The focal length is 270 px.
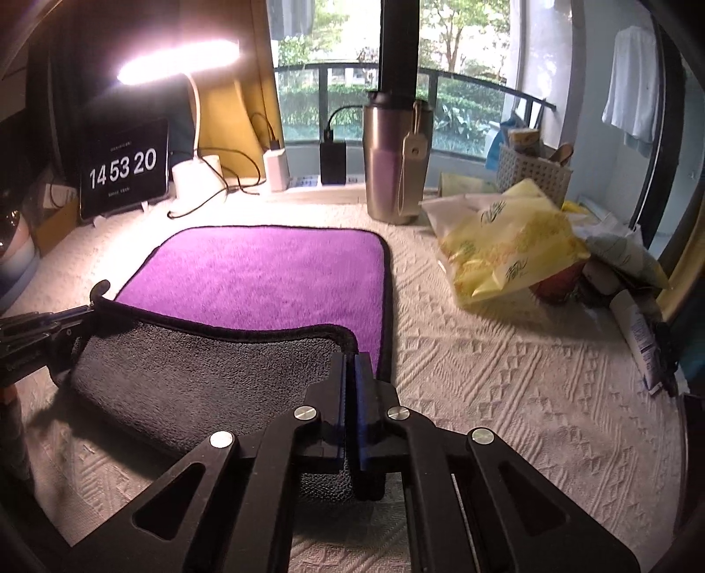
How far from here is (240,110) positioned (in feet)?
1.123

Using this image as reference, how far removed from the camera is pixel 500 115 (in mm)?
1640

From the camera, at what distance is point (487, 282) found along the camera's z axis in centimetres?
20.4

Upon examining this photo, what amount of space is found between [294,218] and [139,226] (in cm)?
28.2

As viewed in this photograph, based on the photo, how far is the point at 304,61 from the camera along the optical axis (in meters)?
1.473

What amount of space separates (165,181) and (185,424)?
0.478m

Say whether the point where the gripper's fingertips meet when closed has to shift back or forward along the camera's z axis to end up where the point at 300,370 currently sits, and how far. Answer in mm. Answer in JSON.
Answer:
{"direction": "forward", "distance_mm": 34}

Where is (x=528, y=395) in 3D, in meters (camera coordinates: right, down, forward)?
(0.131, 0.077, 0.155)

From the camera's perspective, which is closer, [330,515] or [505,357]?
[330,515]

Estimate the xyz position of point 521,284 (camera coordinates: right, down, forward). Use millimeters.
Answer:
(139, -4, 188)

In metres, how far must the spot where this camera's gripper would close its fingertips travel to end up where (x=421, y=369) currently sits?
0.075

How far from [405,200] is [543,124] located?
2201 mm

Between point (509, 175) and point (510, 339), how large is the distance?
0.254 metres

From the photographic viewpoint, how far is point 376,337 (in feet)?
0.650

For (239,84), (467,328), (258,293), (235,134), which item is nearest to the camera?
(467,328)

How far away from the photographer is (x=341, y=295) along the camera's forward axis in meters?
0.234

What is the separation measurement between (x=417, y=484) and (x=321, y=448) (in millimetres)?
30

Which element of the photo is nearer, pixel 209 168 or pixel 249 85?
pixel 249 85

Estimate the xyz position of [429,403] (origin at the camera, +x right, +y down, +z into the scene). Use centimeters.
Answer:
(5.3, 7.5, 16.0)

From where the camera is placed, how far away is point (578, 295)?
0.227 m

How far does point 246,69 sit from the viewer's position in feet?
0.971

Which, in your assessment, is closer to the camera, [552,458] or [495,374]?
[552,458]

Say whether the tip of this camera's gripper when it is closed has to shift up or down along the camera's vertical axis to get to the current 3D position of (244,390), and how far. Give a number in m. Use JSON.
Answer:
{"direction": "down", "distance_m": 0.027}

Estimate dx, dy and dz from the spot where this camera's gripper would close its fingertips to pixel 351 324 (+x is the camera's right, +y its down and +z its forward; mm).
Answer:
(1, -9, 78)

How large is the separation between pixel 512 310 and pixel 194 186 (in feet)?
1.626

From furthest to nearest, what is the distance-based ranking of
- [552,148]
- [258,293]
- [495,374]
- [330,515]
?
[552,148]
[258,293]
[495,374]
[330,515]

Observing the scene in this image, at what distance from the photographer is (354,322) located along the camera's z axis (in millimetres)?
209
